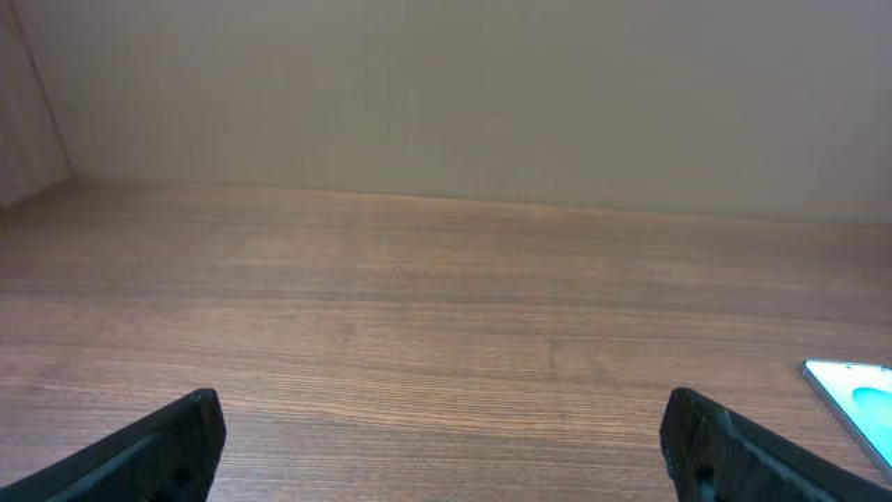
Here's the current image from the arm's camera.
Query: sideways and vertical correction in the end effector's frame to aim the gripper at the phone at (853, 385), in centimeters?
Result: 31.0 right, then 16.9 down
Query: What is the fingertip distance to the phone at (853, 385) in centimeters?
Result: 40.1
